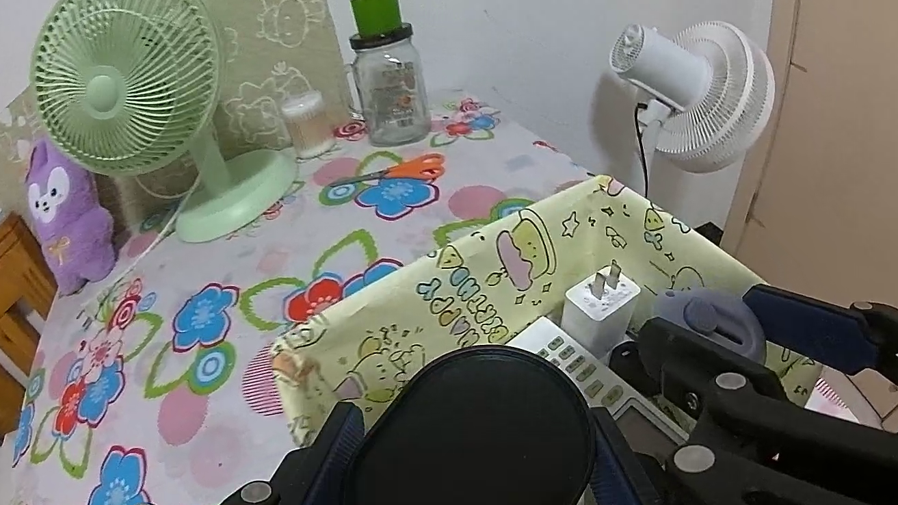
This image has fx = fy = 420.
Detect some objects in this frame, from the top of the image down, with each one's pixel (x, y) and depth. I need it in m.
glass jar: [386, 68], 0.407 m
white electric fan: [710, 89], 0.529 m
orange scissors: [429, 167], 0.428 m
white power adapter: [598, 311], 0.212 m
white remote control: [600, 386], 0.206 m

